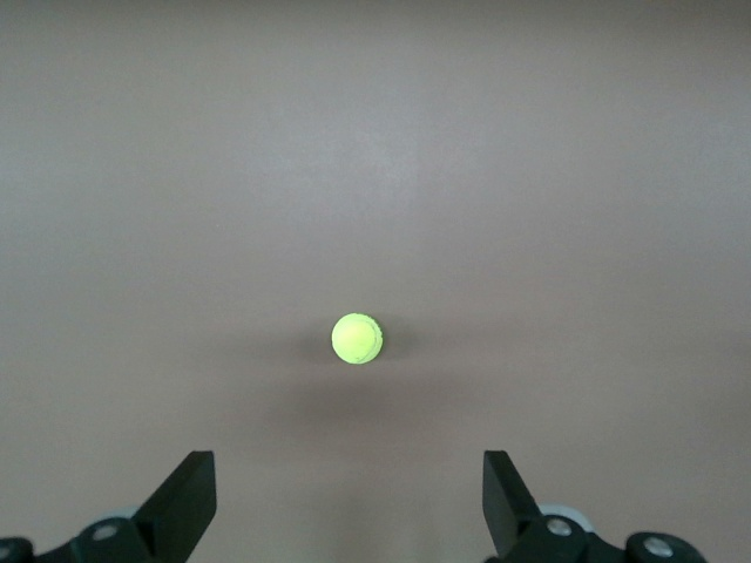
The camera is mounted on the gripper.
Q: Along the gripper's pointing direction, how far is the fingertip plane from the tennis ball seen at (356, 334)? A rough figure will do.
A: 16 in.
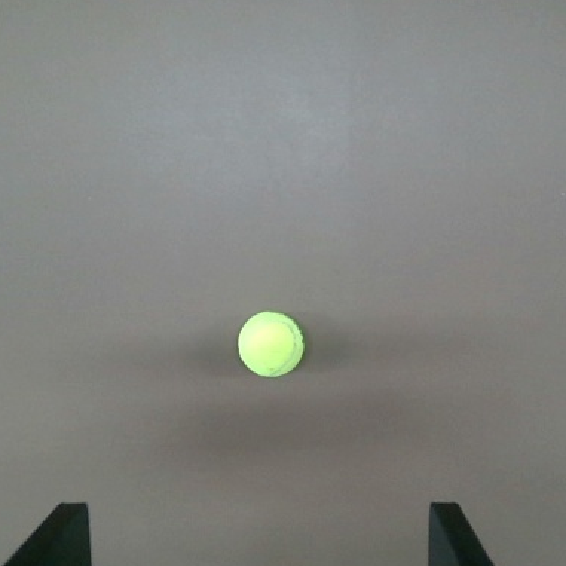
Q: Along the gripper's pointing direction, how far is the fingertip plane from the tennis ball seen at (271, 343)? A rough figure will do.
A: 16 in.
